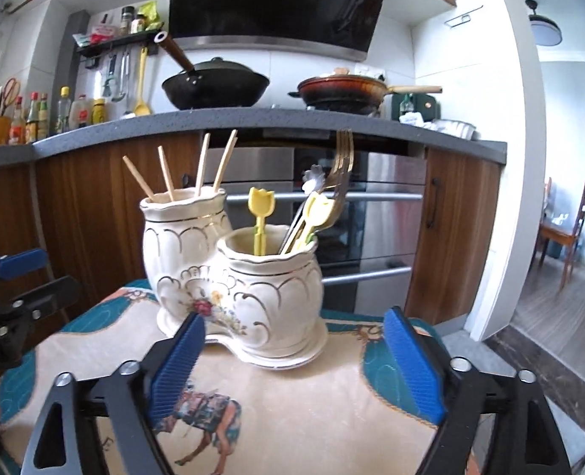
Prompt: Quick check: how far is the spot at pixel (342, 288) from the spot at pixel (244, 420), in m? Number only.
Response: 0.559

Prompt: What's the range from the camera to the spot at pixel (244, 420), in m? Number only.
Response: 0.161

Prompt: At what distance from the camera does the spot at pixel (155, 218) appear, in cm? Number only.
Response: 19.4

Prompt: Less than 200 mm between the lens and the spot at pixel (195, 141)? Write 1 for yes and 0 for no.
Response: 0

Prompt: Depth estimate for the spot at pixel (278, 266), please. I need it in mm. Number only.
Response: 179

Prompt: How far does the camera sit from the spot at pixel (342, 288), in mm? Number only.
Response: 694

